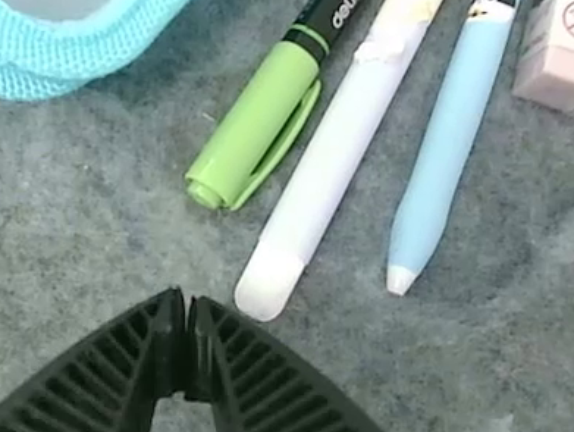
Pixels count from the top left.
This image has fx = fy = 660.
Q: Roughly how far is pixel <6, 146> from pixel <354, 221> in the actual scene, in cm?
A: 7.9
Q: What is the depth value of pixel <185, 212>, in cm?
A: 14.5
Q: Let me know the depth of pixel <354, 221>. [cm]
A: 15.1
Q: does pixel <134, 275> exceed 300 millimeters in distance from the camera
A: No.
